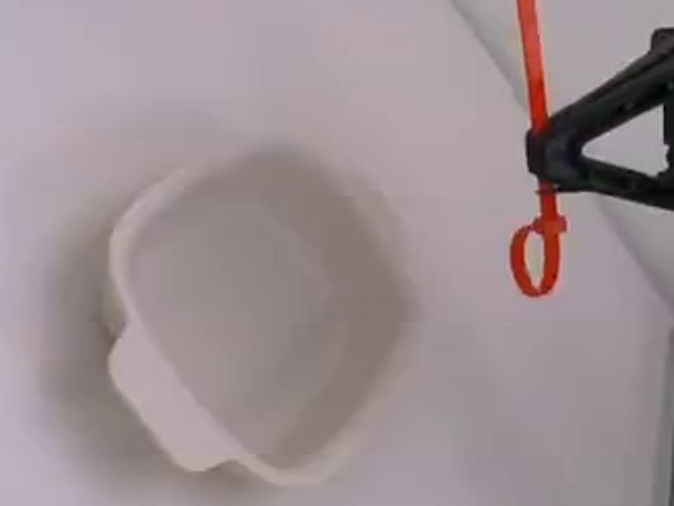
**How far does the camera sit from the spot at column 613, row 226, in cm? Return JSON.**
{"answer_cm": 95}

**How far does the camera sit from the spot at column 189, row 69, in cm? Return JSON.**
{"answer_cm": 49}

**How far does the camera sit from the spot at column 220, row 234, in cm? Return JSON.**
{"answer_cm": 43}

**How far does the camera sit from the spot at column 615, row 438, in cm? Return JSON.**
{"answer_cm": 67}

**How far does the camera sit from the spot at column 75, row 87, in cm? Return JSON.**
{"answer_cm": 41}

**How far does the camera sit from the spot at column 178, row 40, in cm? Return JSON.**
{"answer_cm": 49}

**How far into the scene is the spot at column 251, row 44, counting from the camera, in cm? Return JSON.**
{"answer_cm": 55}

